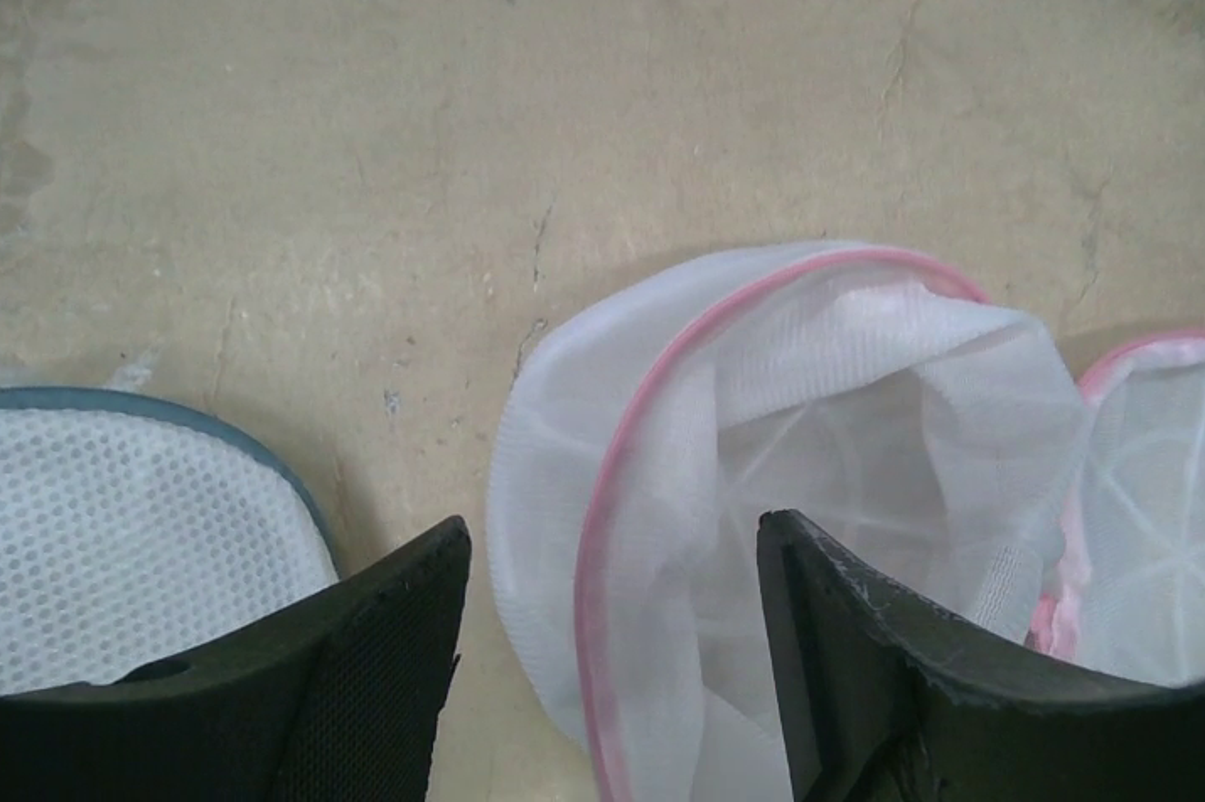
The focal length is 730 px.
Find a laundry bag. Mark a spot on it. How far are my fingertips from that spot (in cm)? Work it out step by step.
Where the fingertips would meet: pixel (624, 527), depth ≈ 14.8 cm
Laundry bag: pixel (803, 376), depth ≈ 21.0 cm
Ahead = object depth - fingertip depth = 21.0 - 14.8 = 6.2 cm
Right of the fingertips ≈ 4.8 cm
Down from the fingertips ≈ -3.3 cm
Distance = sqrt(ahead^2 + right^2 + down^2) = sqrt(6.2^2 + 4.8^2 + (-3.3)^2) = 8.5 cm
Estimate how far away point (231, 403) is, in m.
0.24
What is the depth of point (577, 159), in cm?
25.8
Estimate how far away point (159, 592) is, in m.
0.20
